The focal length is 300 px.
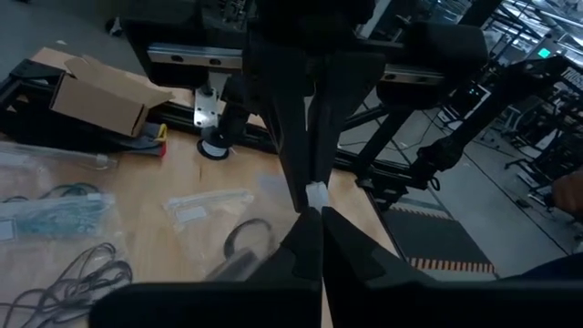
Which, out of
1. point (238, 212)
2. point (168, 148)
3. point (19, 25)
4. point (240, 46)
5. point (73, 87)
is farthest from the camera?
point (19, 25)

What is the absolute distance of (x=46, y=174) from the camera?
40.2 centimetres

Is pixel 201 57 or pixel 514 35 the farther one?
pixel 514 35

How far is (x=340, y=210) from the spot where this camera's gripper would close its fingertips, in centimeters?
55.8

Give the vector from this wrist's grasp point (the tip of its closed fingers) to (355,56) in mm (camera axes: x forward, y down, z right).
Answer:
(40, -75, 22)

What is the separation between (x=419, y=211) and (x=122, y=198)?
89.94 inches

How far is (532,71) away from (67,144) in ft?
2.869

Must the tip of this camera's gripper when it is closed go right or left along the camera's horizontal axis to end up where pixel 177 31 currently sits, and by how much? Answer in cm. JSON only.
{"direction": "left", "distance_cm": 6.7}

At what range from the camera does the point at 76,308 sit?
0.307 m

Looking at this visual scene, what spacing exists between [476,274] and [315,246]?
241.6cm

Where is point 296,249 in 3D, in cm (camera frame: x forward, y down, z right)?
(7.1, 2.0, 0.1)

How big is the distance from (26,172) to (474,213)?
325.9cm

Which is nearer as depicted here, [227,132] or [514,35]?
[227,132]

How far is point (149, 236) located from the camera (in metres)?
0.406

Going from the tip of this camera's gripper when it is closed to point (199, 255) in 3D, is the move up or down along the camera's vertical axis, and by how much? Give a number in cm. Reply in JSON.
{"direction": "down", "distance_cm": 10.8}

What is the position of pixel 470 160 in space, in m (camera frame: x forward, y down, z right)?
(4.099, -0.079, 2.479)

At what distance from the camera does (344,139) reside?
276.8 centimetres

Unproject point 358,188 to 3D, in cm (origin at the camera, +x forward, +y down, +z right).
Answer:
(76.2, 5.6, 16.8)

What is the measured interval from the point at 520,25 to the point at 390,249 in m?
5.439

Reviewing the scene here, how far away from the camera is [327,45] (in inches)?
6.15

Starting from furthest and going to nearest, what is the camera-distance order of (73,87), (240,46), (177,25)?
1. (73,87)
2. (240,46)
3. (177,25)

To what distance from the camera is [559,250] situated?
3.138 metres

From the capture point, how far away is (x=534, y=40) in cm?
427.2

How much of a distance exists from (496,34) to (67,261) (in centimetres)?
597.4

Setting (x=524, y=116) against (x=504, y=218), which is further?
(x=524, y=116)

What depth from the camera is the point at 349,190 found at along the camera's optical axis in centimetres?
73.0

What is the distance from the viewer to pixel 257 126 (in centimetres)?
71.6
